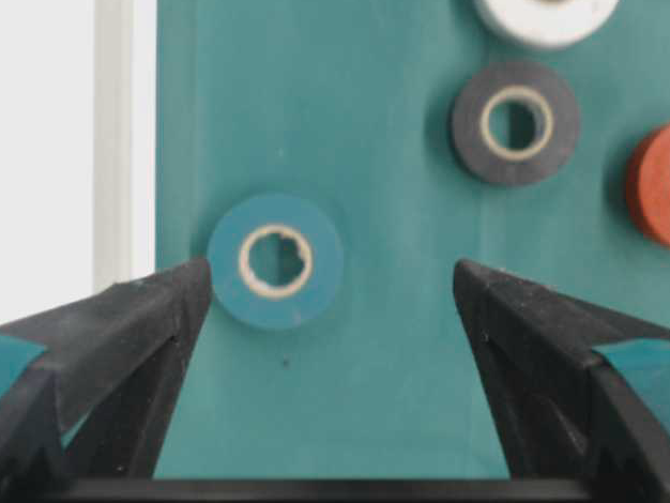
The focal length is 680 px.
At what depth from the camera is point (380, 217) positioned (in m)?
0.37

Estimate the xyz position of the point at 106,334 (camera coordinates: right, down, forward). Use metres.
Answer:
(-0.036, 0.013, 0.108)

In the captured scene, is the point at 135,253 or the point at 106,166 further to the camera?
the point at 106,166

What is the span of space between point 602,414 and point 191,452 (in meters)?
0.32

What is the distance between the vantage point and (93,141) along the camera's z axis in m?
0.36

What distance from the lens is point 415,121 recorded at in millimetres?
369

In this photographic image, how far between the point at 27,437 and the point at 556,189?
334 millimetres

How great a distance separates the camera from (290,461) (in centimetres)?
37.9

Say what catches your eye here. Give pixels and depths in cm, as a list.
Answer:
- teal roll (275, 261): 37.0 cm
- white case (57, 154): 36.0 cm

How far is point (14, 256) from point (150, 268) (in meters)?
0.09

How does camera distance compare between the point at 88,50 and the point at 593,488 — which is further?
the point at 88,50

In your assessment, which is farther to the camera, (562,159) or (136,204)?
(562,159)

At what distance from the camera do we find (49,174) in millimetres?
360

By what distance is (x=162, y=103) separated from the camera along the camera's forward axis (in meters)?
0.36

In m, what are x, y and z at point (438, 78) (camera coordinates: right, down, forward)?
(0.056, -0.094, 0.368)

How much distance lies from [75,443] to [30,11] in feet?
1.00

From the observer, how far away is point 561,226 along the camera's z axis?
1.235 ft

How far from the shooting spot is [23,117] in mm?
358
